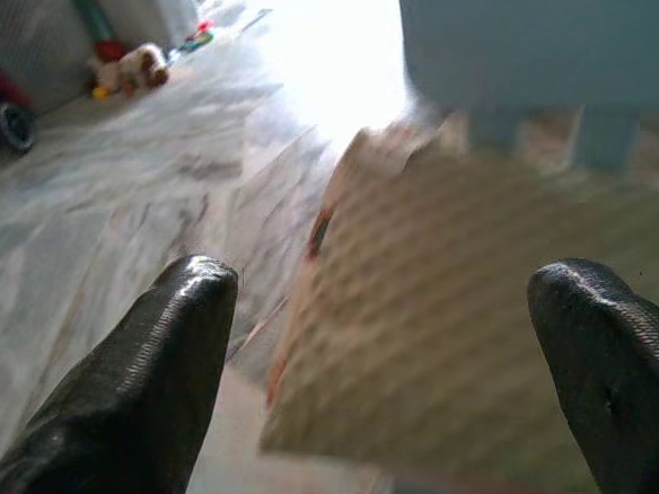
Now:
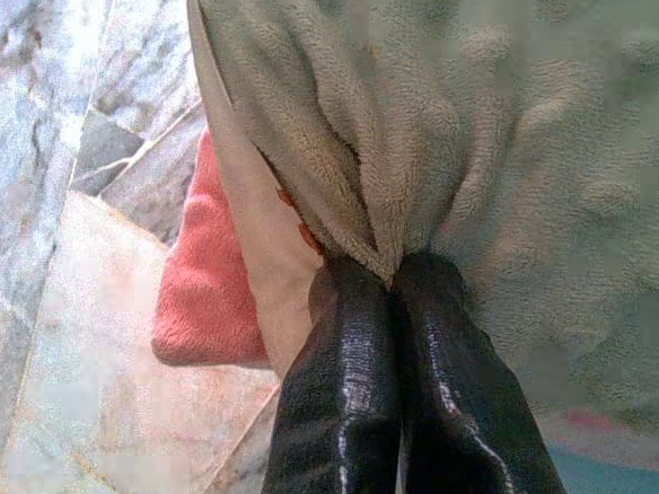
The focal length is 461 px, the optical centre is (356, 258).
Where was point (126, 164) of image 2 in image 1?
[245, 339]
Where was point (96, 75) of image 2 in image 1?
hidden
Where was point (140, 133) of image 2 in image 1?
[254, 316]
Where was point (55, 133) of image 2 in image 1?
hidden
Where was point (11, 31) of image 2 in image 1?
[169, 252]
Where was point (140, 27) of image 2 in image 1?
[251, 242]
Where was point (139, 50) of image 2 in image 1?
[251, 258]
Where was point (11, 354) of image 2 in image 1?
hidden
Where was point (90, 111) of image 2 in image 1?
hidden
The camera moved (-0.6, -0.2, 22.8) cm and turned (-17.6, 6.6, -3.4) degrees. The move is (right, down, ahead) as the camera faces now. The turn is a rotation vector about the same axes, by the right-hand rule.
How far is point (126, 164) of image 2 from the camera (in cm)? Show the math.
In image 1: (245, 339)
Lens distortion: small
Corrected for the turn = (245, 339) rotated by (17.6, -6.6, 3.4) degrees = (187, 188)
Parallax in x = 187 - 126 = 61 px
Pixels from centre = 187 - 356 = -169 px
Depth = (focal length × move right - pixels from centre × move ahead) / parallax = (461 × (-0.6) - (-169) × 22.8) / 61 = (-276.6 - (-3853.2)) / 61 = 3576.6 / 61 = 58.6 cm
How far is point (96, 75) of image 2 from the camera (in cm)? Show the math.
In image 1: hidden, so can't triangulate
Depth ≈ 63.5 cm
